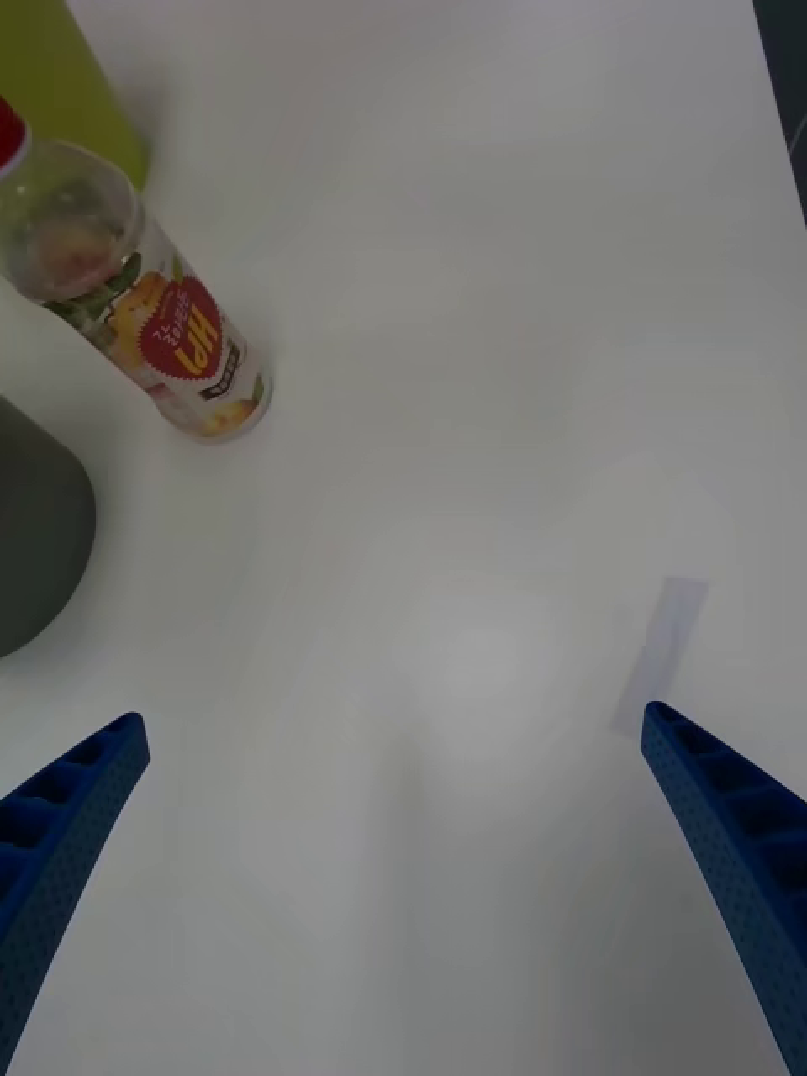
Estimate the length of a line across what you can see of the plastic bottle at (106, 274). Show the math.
Real size ≈ 6.0 cm
Opposite edges: (53, 313), (164, 234)
Size in pixels = √((164 - 53)² + (313 - 234)²) = 136 px
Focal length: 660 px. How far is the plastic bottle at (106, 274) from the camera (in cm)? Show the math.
Depth = focal length · real size / size in pixels = 660 · 6.0 / 136 = 29.1 cm
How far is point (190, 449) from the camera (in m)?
0.405
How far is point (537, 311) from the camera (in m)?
0.381
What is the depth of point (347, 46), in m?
0.477
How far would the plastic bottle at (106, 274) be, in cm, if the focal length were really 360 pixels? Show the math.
Depth = focal length · real size / size in pixels = 360 · 6.0 / 136 = 15.9 cm
